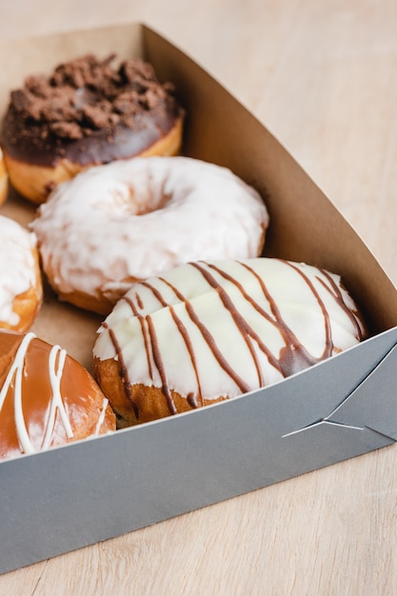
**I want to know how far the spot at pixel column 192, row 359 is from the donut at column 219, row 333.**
0.6 inches

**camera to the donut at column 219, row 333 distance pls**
16.2 inches

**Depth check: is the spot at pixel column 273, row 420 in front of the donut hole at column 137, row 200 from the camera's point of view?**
yes

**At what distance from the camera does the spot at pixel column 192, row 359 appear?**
16.1 inches

